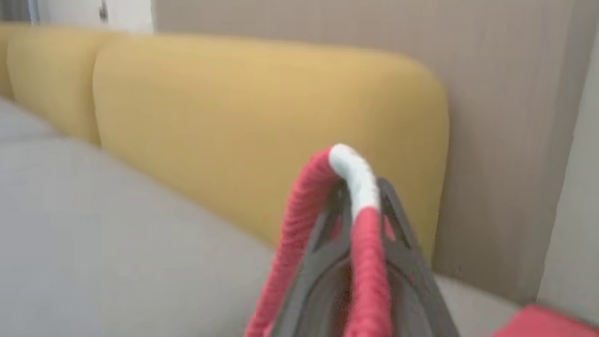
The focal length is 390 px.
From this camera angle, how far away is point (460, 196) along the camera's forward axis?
802mm

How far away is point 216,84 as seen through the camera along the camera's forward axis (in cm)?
85.8

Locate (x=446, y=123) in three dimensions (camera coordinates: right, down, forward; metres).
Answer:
(0.301, -0.092, 0.774)

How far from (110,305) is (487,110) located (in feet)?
2.318

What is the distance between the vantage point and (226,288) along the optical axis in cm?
62.7

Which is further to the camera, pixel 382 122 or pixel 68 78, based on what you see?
pixel 68 78

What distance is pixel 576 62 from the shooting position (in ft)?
2.299

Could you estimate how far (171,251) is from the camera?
2.379ft

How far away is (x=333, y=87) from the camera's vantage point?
2.157ft

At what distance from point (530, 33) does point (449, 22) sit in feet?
0.522

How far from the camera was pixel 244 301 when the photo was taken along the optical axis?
605 millimetres

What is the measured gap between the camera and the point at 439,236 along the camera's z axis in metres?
0.855

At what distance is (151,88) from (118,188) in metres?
0.260

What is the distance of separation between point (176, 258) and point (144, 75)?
58.0cm

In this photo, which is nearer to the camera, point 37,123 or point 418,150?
point 418,150

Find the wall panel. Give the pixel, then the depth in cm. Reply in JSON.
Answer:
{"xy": [487, 13], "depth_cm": 68.5}

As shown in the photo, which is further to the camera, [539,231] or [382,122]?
[539,231]

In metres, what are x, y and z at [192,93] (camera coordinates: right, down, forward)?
(-0.233, -0.166, 0.911)
